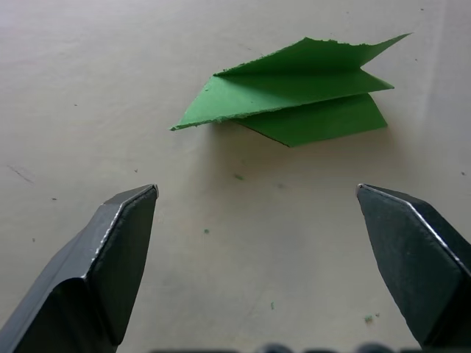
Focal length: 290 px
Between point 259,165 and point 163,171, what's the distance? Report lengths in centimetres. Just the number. 5.1
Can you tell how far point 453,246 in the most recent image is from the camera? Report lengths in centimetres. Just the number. 6.3
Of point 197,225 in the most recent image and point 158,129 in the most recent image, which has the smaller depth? point 197,225 in the most recent image
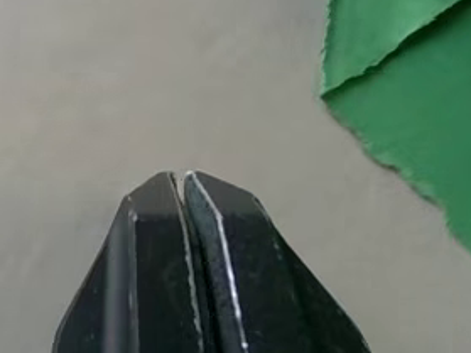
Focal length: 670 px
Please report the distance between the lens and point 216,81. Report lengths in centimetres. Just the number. 11.9
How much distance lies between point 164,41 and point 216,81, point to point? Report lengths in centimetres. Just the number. 1.3
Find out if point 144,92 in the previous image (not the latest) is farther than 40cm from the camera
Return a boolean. false
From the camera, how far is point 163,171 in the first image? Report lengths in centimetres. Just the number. 14.6
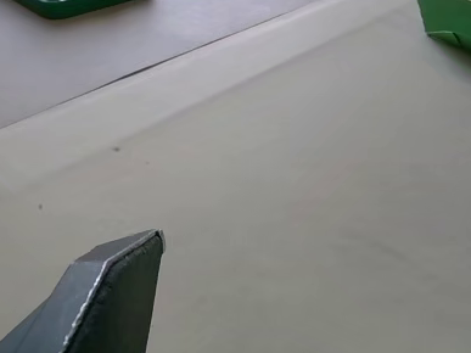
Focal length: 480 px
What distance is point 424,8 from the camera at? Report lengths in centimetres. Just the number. 38.1
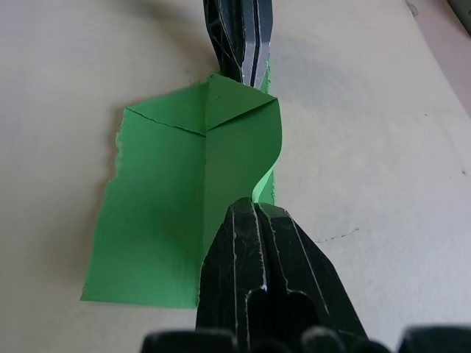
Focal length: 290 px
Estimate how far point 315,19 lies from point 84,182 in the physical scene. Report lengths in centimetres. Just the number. 19.5
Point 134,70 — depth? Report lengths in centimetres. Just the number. 13.7
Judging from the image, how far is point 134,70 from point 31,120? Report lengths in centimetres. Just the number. 5.0
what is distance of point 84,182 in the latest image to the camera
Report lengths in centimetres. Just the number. 10.7
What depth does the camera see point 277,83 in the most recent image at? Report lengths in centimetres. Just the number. 16.8
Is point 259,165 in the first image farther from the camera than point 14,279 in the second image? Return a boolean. true
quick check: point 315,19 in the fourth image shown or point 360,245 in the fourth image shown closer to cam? point 360,245 in the fourth image shown
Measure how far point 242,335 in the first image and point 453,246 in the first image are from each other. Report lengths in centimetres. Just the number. 8.5
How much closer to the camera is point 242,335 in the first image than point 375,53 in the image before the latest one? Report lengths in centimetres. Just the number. 25.1
